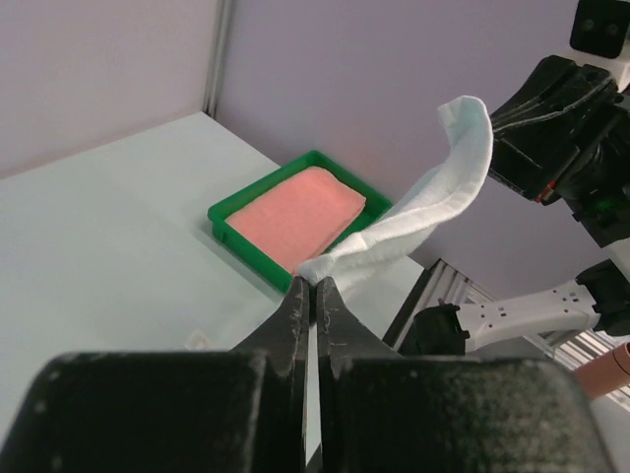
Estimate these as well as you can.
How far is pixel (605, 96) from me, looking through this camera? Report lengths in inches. About 10.8 in
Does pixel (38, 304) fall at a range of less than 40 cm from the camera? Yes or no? No
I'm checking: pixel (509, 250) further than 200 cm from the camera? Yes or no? No
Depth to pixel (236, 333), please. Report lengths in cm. About 62.7 cm
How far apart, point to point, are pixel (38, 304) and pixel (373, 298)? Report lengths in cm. About 56.8 cm
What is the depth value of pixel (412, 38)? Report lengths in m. About 0.733 m
